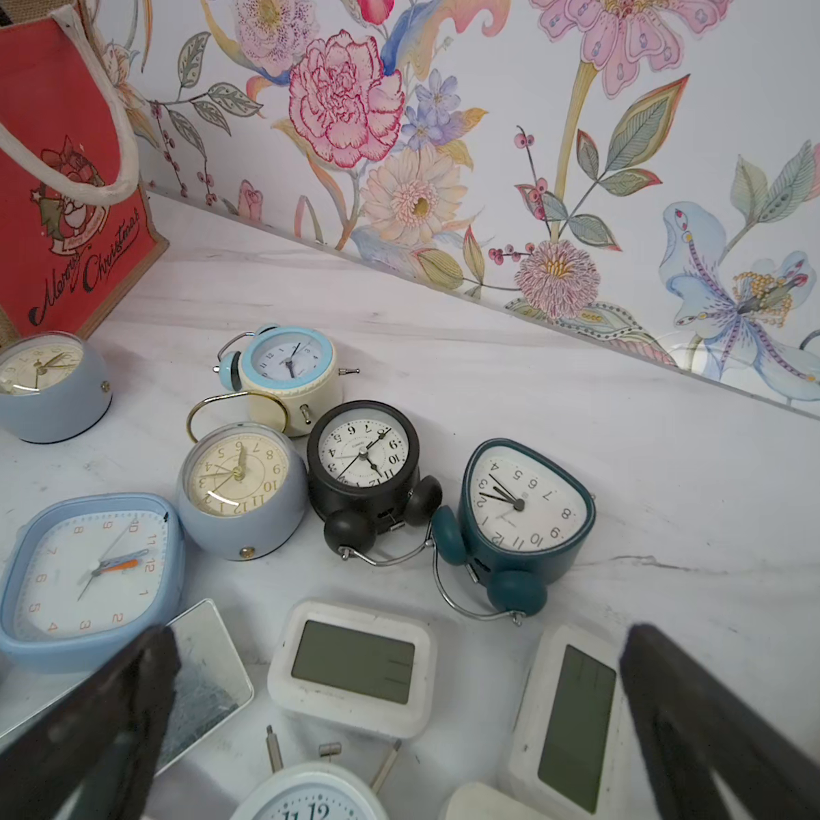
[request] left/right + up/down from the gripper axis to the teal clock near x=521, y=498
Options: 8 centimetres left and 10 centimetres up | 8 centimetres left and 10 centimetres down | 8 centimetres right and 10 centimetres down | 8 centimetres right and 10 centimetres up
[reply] 8 centimetres right and 10 centimetres down
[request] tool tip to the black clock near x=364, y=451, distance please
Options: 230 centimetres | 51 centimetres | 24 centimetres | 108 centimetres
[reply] 24 centimetres
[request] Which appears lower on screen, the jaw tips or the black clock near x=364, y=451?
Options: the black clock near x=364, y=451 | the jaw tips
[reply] the jaw tips
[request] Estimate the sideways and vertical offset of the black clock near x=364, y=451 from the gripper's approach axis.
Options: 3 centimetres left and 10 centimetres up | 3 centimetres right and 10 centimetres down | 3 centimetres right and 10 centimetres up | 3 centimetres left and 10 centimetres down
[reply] 3 centimetres left and 10 centimetres down
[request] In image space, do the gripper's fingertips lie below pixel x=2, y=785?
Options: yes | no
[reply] no
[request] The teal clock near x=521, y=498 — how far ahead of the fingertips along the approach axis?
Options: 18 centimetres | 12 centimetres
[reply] 18 centimetres
